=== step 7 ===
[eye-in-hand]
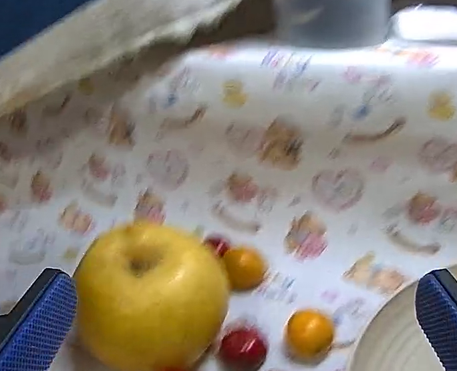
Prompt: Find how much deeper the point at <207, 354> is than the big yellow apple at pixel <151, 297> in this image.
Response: The point at <207, 354> sits 4.2 centimeters further back.

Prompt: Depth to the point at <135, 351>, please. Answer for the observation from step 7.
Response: The depth is 18.8 centimeters.

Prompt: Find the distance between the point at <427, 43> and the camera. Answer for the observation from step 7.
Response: Looks like 23.8 centimeters.

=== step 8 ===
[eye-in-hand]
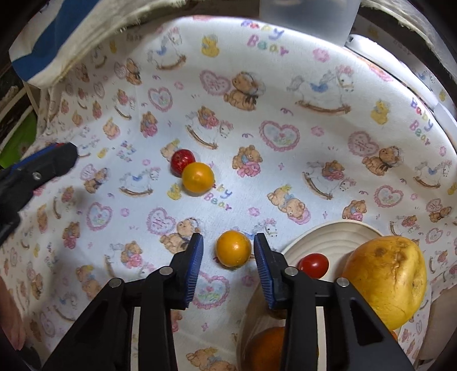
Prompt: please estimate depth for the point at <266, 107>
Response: Approximately 12.8 centimeters.

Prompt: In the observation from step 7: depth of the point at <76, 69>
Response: It's about 26.8 centimeters away.

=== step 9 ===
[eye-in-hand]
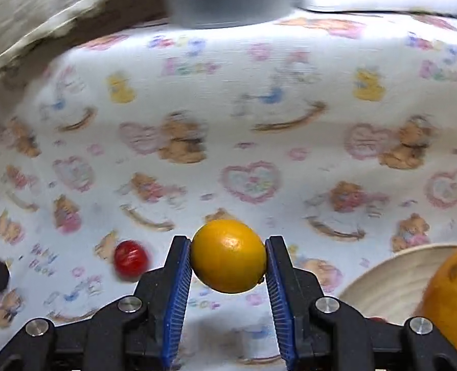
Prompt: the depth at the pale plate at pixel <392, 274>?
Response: It's roughly 16.3 centimeters from the lens.

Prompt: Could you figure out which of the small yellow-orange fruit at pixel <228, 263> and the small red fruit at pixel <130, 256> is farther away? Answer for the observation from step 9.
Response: The small red fruit is deeper.

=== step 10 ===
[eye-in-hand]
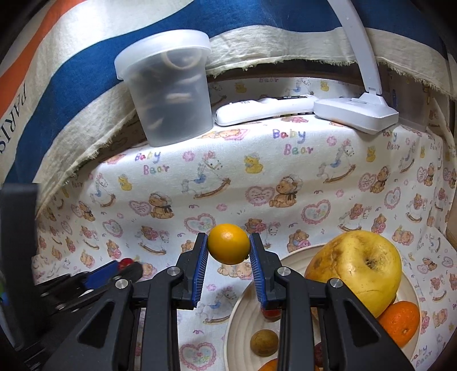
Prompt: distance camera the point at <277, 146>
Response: 14.5 centimeters or so.

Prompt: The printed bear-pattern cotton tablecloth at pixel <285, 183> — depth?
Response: I'd say 16.1 centimeters.

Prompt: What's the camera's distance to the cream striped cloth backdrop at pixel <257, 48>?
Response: Its depth is about 13.3 centimeters.

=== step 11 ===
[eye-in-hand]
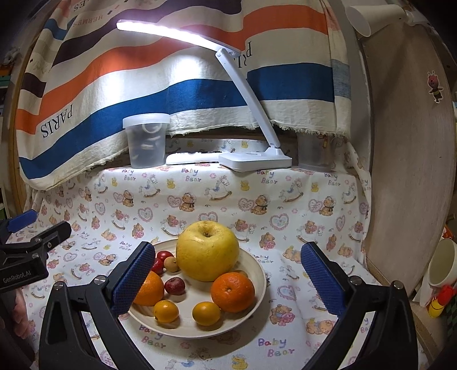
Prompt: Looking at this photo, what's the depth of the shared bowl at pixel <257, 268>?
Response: 23.1 centimeters, roughly.

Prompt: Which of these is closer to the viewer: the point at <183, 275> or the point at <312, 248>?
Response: The point at <312, 248> is closer.

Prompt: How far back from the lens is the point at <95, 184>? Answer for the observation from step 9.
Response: 22.0 centimeters or so.

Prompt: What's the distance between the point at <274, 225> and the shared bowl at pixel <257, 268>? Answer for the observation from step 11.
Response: Around 10.7 centimeters.

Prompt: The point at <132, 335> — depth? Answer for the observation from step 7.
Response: It's 18.5 centimeters away.

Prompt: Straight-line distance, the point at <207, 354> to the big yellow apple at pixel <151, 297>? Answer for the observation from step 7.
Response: Around 6.8 centimeters.

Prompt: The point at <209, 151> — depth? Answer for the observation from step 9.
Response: 18.4 centimeters from the camera.

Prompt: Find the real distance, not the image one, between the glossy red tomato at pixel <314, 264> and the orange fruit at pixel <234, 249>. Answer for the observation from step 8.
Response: They're about 6.6 centimeters apart.

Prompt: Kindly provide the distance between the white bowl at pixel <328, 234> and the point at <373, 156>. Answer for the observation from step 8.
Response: Roughly 8.0 centimeters in a straight line.

